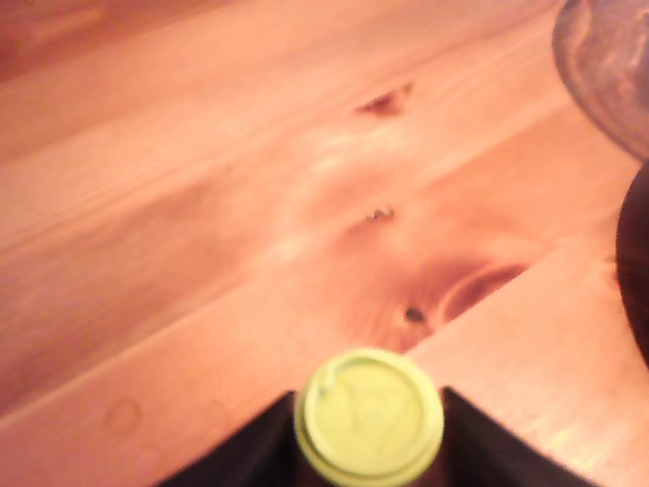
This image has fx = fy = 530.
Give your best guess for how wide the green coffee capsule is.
29 mm
